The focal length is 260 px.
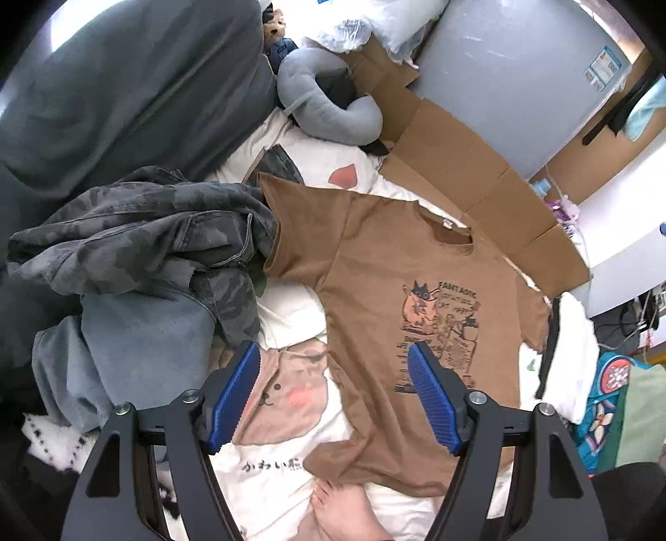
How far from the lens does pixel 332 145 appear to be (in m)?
0.49

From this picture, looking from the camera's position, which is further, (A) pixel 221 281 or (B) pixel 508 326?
(B) pixel 508 326

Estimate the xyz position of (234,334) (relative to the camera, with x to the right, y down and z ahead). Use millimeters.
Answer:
(-138, 74, 333)

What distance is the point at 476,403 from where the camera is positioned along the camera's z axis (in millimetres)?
68

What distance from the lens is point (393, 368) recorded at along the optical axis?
0.43 m

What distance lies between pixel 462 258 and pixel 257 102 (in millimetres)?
581

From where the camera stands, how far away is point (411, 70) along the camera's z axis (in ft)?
1.45

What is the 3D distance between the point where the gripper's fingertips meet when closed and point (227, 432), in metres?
0.07

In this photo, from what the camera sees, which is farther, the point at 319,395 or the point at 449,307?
the point at 449,307

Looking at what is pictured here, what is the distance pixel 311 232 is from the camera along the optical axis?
449 millimetres

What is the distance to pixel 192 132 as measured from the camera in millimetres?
331

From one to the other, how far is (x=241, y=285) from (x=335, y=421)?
0.857 feet

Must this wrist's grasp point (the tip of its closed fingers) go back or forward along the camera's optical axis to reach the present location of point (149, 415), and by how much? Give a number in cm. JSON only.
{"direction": "back", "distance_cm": 6.9}

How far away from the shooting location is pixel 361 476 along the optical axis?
34.4 cm

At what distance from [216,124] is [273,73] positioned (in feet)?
0.60

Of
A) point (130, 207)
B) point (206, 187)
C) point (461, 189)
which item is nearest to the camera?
point (130, 207)

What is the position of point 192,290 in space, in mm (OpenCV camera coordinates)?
(-176, 11, 283)

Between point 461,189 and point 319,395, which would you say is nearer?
point 319,395

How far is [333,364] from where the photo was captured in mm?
403

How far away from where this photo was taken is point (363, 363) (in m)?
0.42

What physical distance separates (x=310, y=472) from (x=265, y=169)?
54.7cm

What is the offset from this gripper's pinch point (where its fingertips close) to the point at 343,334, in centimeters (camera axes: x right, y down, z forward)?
(1.7, 5.5, 29.8)

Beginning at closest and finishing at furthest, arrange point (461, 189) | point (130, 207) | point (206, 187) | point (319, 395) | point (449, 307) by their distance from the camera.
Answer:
1. point (130, 207)
2. point (206, 187)
3. point (319, 395)
4. point (449, 307)
5. point (461, 189)

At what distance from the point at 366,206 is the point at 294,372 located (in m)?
0.36

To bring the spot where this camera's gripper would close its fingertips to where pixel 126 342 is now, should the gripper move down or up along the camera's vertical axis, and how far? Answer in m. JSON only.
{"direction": "down", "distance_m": 0.036}

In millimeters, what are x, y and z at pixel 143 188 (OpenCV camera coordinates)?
(-214, -105, 213)

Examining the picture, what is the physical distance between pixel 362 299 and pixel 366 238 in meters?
0.13
